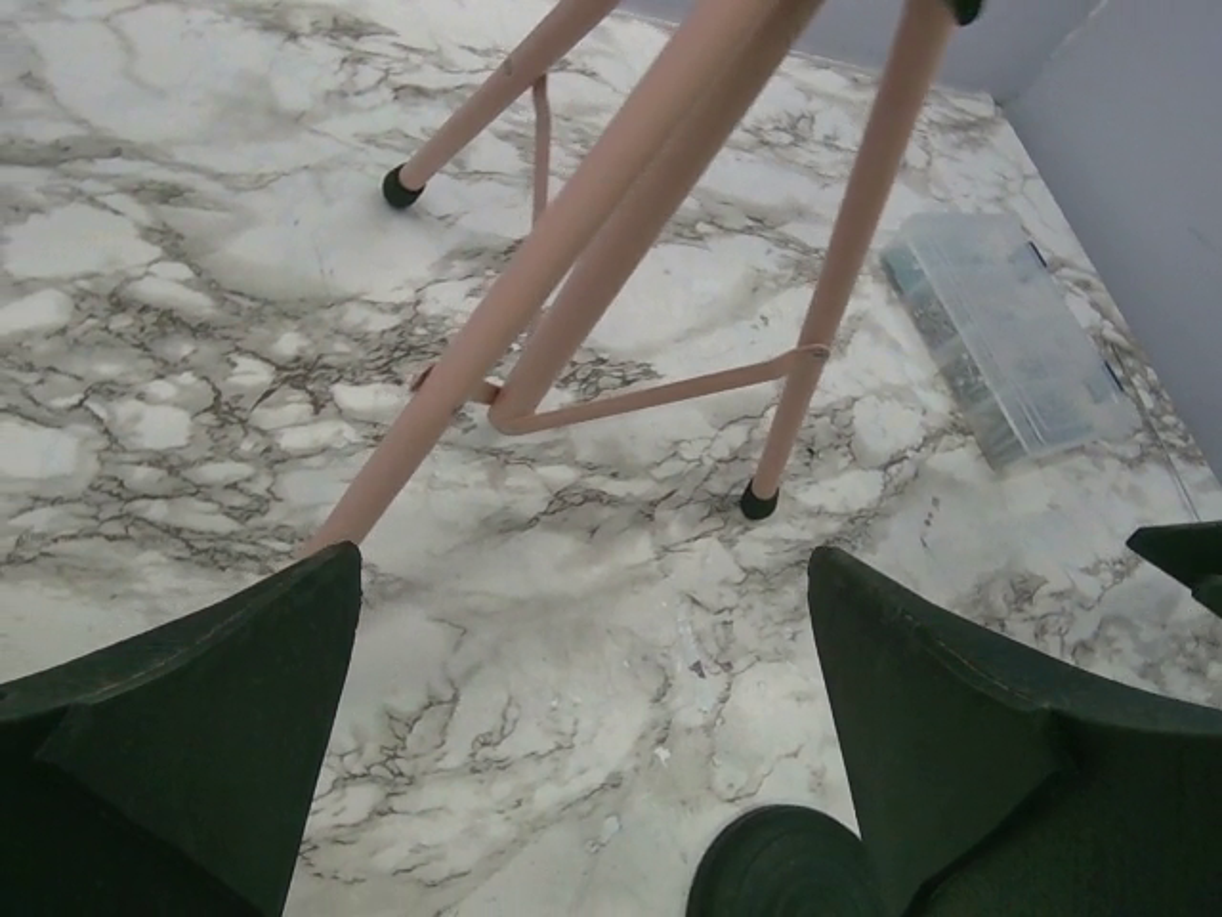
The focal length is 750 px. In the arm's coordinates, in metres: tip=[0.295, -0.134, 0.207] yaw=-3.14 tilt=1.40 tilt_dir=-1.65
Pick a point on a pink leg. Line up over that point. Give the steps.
Pink leg: at (715, 29)
Where the gripper would land: (398, 727)
Offset right in the image ≈ 0.005 m
Offset up in the image ≈ 0.100 m
Image right, in the arm's axes = (cos(yaw), sin(yaw)) = (cos(-3.14), sin(-3.14)) = (-1.000, -0.002)
Image up, in the arm's axes = (-sin(yaw), cos(yaw)) = (0.002, -1.000)
Move = offset right × image right + offset up × image up = 0.005 × (-1.000, -0.002) + 0.100 × (0.002, -1.000) = (-0.005, -0.100) m
Target = tip + move = (0.295, -0.134) + (-0.005, -0.100) = (0.290, -0.234) m
Length of the move = √((-0.005)² + (-0.100)²) = 0.100 m
Lined up before moving (within 0.02 m)? 0.100 ≥ 0.02, so no
